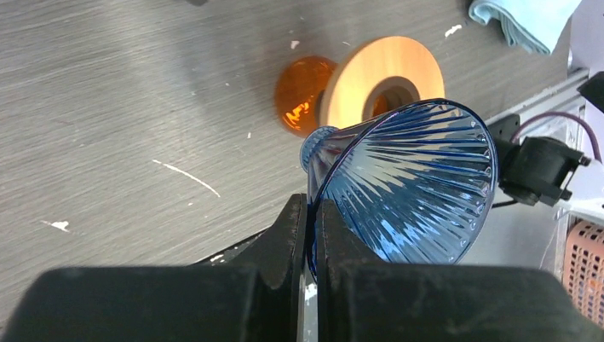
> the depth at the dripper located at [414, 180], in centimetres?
About 18.7 cm
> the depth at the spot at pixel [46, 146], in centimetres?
About 31.2 cm
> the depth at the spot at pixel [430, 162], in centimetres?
About 17.8 cm
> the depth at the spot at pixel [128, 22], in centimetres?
About 31.0 cm
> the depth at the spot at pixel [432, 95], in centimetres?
About 30.3 cm
